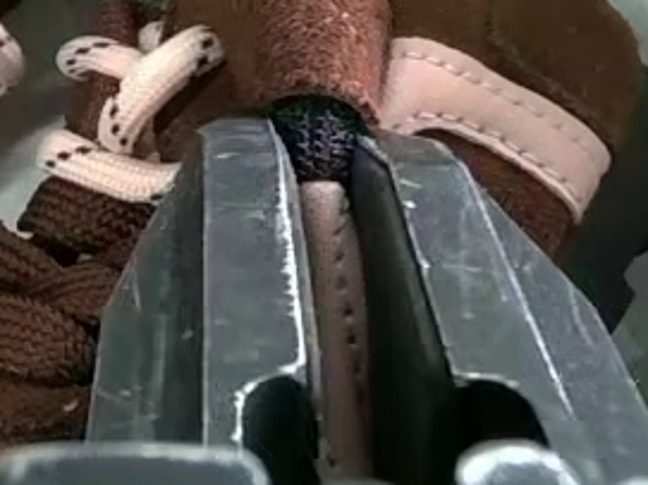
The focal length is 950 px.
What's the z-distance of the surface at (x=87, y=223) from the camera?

10.7 cm

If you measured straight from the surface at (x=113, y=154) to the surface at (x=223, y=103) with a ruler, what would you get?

1.5 cm

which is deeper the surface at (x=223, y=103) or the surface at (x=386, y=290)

the surface at (x=223, y=103)

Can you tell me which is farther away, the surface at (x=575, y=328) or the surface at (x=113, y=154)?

the surface at (x=113, y=154)

